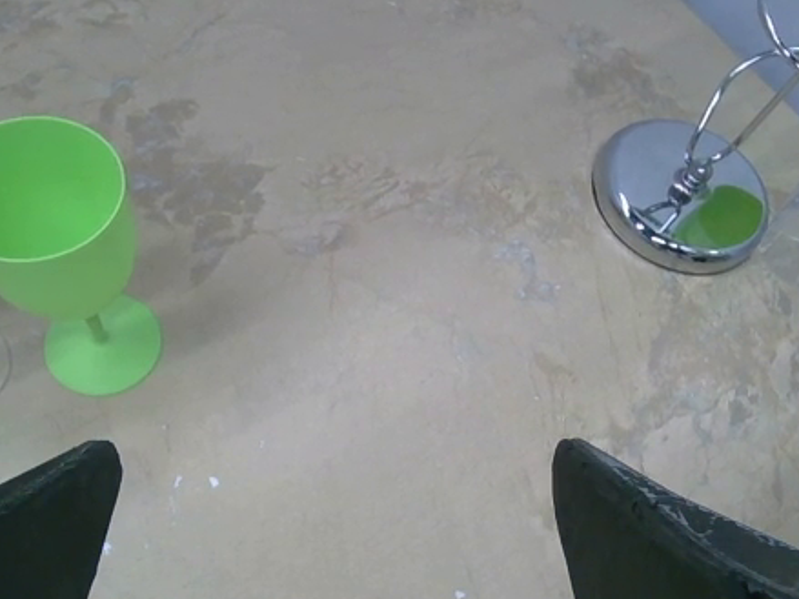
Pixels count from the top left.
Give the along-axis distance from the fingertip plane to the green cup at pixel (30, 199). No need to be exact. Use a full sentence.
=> The forward offset of the green cup at pixel (30, 199) from the gripper's fingertips along the gripper's pointing direction is 22 cm.
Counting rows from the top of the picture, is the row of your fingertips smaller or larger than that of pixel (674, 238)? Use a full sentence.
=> The row number is larger for the fingertips.
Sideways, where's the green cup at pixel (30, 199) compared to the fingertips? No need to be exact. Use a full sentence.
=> For the fingers to line up with the green cup at pixel (30, 199), the hand should shift 17 cm left.
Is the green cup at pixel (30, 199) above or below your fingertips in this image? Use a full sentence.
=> The green cup at pixel (30, 199) appears above the fingertips in the image.
